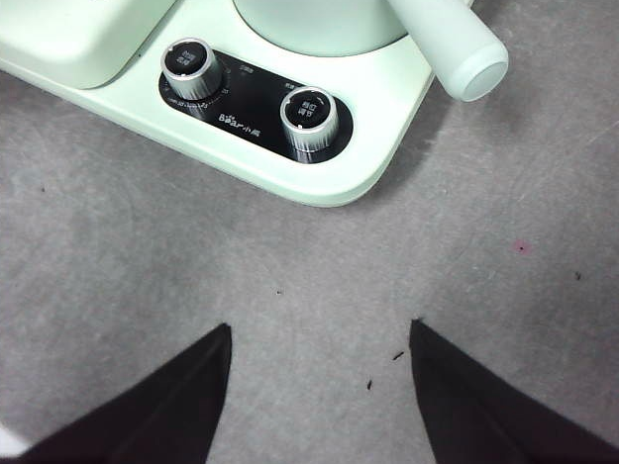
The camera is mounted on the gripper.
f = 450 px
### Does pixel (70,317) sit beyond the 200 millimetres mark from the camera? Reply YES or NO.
YES.

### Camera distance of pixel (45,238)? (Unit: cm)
33.4

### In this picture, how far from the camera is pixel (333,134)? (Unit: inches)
10.5

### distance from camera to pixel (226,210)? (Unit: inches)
12.9

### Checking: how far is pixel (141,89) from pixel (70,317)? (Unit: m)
0.162

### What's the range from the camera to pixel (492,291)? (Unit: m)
0.285

